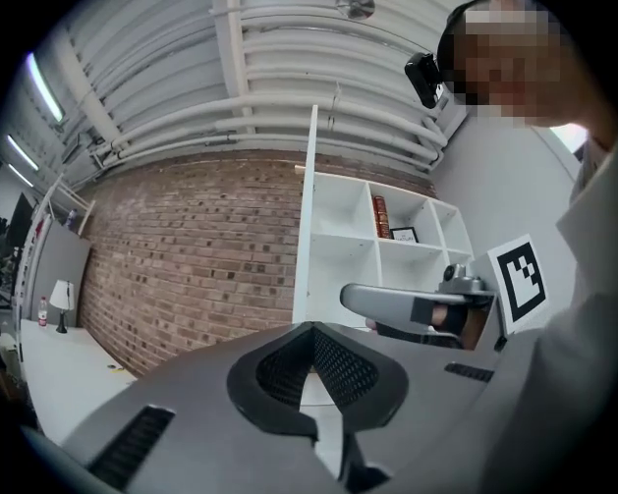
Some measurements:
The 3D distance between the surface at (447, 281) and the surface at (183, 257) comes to 111 centimetres.
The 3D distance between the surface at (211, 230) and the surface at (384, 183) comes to 134 centimetres.
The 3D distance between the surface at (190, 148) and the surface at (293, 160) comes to 108 centimetres.
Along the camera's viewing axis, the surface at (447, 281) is 12 centimetres out.
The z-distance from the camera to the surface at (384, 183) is 110 centimetres.
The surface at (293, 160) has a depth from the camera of 111 centimetres.
